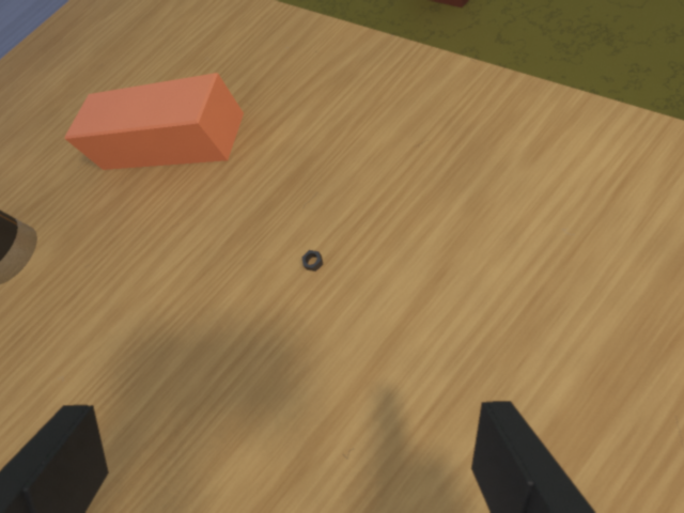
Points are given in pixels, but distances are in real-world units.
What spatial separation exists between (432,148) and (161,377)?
18.9 centimetres

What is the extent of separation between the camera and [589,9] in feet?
4.198

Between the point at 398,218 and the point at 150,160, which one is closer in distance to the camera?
the point at 398,218

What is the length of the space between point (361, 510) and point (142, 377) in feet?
0.423

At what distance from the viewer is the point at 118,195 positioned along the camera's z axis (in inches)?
11.04

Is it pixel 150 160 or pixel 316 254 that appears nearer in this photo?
pixel 316 254

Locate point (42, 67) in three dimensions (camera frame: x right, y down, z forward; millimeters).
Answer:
(-316, -199, 409)

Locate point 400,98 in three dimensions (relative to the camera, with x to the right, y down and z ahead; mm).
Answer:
(35, -96, 246)

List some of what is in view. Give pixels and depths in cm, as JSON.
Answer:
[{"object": "block", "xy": [158, 124], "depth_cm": 24.2}, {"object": "nut", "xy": [309, 257], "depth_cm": 21.0}]

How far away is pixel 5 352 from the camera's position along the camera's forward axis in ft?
0.796

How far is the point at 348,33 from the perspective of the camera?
288mm

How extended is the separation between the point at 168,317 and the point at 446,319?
14.9cm

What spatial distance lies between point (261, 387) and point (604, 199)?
6.98 inches

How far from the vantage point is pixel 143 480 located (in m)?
0.183

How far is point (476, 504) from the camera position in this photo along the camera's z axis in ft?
0.480

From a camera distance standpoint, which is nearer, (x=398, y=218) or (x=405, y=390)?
(x=405, y=390)

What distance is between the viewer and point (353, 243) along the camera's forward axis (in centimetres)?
20.9

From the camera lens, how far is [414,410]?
166 mm
